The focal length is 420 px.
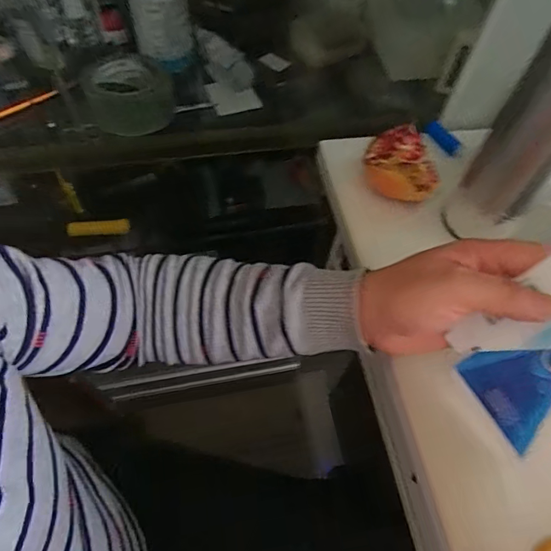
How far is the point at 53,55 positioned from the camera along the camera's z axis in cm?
54.6

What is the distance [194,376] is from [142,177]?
0.478 metres

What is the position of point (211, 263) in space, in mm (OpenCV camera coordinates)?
(-54, -10, 359)

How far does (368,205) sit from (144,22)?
397mm

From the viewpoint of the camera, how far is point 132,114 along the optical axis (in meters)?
0.505

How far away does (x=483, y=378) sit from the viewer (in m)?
0.286

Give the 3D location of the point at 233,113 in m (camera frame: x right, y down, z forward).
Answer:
(-0.057, -0.217, 0.565)

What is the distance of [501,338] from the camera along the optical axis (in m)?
0.280

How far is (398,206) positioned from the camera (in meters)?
0.401

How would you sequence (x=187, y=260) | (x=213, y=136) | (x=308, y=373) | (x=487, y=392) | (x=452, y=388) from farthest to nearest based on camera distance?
(x=308, y=373), (x=213, y=136), (x=187, y=260), (x=452, y=388), (x=487, y=392)

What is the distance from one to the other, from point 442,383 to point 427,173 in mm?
174

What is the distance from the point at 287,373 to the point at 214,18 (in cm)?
77.5

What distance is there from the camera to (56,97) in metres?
0.514

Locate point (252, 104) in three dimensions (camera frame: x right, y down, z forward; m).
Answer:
(-0.031, -0.228, 0.565)

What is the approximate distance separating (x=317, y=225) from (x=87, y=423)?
1.505ft

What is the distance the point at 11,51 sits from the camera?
55.1cm

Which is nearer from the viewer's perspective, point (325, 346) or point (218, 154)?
point (325, 346)

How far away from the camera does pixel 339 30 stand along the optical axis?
69.6 centimetres

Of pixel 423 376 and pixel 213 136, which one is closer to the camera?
pixel 423 376

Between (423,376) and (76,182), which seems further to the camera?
(76,182)

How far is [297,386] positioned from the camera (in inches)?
42.17

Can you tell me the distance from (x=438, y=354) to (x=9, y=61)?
642mm

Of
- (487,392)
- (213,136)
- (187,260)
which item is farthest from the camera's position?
(213,136)
